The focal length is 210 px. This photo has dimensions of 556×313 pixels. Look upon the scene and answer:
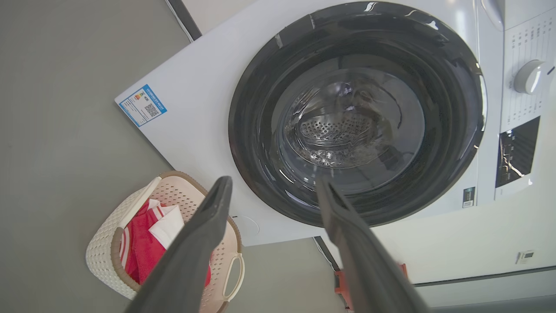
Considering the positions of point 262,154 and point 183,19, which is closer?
point 262,154

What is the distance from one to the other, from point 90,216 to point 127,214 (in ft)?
0.530

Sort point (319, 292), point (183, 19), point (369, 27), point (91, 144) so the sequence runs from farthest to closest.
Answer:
1. point (319, 292)
2. point (183, 19)
3. point (91, 144)
4. point (369, 27)

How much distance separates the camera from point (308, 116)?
0.501 m

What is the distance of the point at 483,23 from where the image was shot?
34.5 cm

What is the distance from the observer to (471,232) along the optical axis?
157.7 centimetres

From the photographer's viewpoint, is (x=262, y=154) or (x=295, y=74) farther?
(x=262, y=154)

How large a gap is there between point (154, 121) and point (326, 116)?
0.434 meters

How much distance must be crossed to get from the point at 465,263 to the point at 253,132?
7.497ft

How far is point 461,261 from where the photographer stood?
1755mm

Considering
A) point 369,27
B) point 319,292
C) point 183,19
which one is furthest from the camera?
point 319,292

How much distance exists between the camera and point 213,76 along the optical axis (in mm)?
455

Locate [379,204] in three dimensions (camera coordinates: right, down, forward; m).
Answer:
(0.257, 0.097, 0.538)

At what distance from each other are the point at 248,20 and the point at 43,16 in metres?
0.484

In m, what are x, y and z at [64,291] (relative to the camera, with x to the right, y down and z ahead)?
(-0.377, 0.221, 0.360)

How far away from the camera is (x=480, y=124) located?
400 mm

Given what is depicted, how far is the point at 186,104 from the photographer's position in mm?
505

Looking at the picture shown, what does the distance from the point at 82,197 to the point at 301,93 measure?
1.643 ft

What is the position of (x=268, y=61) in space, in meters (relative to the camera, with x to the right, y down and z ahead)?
(-0.016, -0.193, 0.391)

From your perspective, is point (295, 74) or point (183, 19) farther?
point (183, 19)

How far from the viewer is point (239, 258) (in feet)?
1.880

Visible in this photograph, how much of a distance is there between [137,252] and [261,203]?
32.9cm

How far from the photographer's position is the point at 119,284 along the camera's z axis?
1.146 feet
